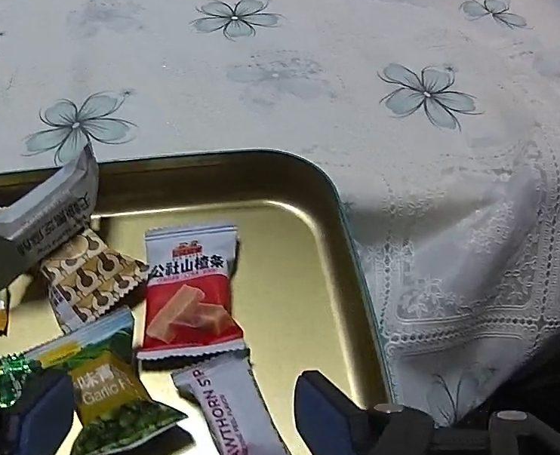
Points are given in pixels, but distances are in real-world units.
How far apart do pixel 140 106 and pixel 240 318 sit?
18.7 cm

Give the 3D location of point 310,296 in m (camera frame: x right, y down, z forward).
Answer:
(0.015, 0.034, 0.278)

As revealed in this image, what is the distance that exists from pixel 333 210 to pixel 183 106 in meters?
0.155

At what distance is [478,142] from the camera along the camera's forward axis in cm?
36.8

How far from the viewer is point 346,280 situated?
0.881 ft

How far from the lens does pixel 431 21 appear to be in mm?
473

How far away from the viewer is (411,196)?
329mm

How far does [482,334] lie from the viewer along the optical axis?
0.326 m

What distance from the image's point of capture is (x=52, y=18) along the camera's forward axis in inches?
18.60

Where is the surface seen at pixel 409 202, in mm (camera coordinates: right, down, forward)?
(77, -15, 328)

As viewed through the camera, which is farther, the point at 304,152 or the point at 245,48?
the point at 245,48

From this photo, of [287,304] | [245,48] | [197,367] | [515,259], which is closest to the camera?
[197,367]

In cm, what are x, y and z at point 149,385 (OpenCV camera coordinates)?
(-5.8, 7.2, 24.2)

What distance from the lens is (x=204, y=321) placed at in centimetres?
25.2

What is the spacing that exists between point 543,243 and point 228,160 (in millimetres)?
199

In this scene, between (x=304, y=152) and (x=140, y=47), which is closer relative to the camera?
(x=304, y=152)

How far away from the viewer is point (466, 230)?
316mm

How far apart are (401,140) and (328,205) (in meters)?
0.102

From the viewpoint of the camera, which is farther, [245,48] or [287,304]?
[245,48]

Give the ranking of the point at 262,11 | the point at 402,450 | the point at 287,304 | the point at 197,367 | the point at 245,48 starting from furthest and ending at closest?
the point at 262,11
the point at 245,48
the point at 287,304
the point at 197,367
the point at 402,450

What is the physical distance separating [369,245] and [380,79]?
14.7 centimetres

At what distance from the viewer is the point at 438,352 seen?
302 millimetres

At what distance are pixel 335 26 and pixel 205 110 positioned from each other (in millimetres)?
157
